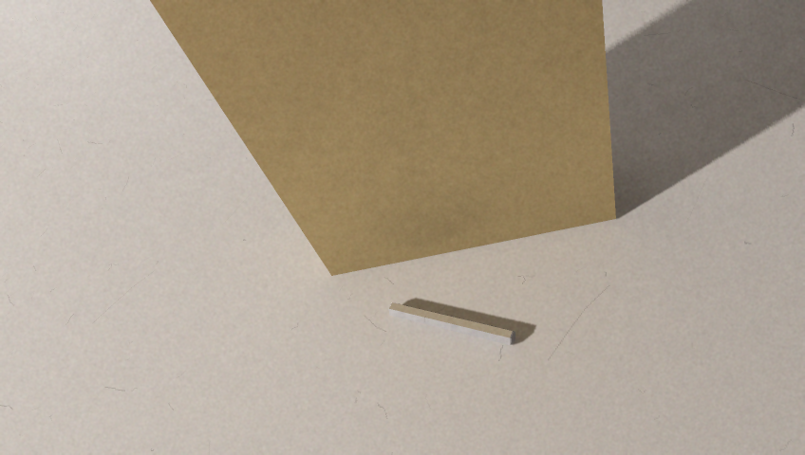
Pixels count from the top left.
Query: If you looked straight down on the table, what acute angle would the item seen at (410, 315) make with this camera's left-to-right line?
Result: 25 deg.
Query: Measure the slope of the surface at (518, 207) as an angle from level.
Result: 90 deg.
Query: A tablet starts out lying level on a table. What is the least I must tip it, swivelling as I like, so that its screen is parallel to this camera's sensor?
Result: 45 deg.
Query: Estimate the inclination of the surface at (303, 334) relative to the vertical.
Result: 90 deg.
